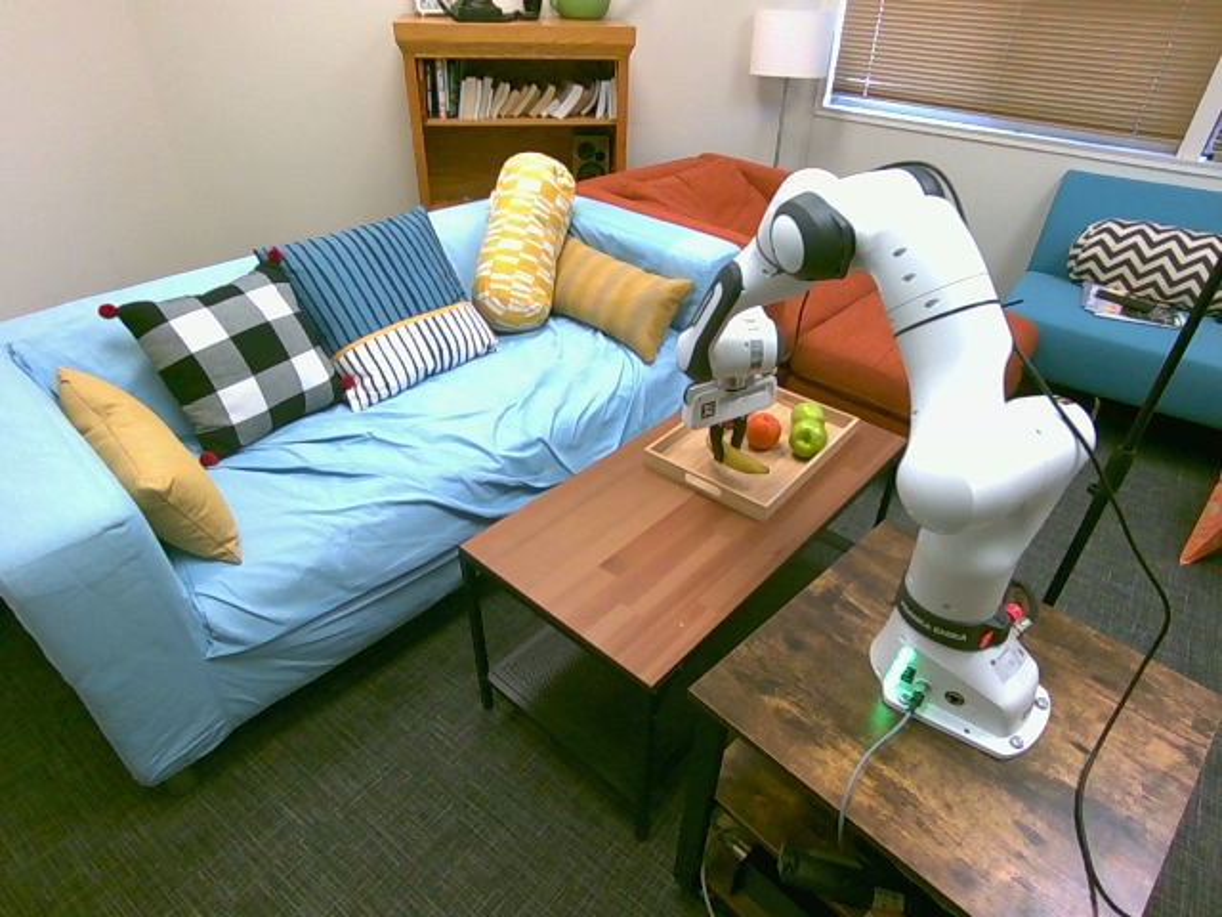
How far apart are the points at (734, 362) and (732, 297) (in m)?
0.155
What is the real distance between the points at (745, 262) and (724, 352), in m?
0.175
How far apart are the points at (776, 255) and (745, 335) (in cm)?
21.7
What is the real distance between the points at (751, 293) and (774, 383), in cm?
37.5
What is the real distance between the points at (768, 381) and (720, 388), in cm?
10.6
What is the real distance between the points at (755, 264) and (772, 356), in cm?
21.4
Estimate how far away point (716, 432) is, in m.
1.449
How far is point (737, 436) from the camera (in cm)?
147.5
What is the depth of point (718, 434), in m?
1.447
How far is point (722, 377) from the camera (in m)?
1.260
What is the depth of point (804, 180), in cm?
97.0
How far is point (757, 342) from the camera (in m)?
1.244
